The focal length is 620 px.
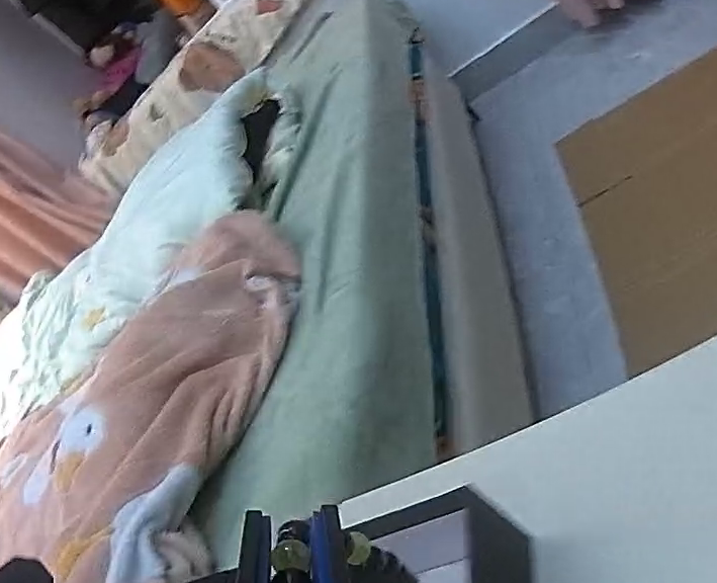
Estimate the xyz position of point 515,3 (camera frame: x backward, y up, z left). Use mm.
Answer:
(-1553, 796, -445)

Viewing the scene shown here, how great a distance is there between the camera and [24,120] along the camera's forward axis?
2.019 meters

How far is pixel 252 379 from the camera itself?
56.3 cm

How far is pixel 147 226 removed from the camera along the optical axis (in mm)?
912

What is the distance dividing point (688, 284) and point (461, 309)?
15.23 inches

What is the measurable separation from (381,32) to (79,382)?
0.920 metres

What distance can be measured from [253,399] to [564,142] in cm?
101.8

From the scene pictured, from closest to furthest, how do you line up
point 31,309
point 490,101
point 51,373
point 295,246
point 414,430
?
point 414,430 < point 295,246 < point 51,373 < point 31,309 < point 490,101

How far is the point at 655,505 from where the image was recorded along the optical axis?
241mm

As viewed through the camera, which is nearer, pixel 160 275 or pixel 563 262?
pixel 160 275

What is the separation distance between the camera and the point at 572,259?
106.5 centimetres

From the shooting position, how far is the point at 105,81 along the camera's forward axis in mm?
2441

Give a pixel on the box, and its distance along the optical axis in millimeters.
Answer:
[473, 563], 220 millimeters

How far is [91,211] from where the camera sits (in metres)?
1.977

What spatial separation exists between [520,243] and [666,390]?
0.951 meters

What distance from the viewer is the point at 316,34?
4.882 feet

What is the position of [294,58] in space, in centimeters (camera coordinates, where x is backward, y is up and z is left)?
(-148.1, 58.7, 14.6)
